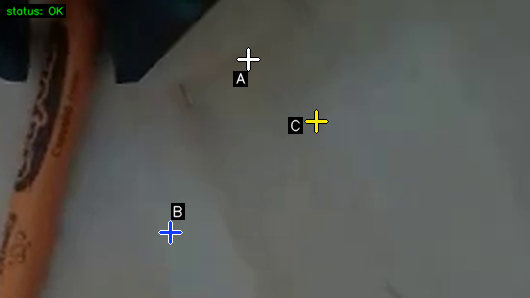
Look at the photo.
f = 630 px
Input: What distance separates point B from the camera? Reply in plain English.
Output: 104 millimetres, roughly.
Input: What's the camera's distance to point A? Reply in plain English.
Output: It's 103 millimetres away.
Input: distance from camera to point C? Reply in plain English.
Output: Maybe 105 millimetres.
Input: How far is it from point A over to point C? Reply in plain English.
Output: approx 15 millimetres
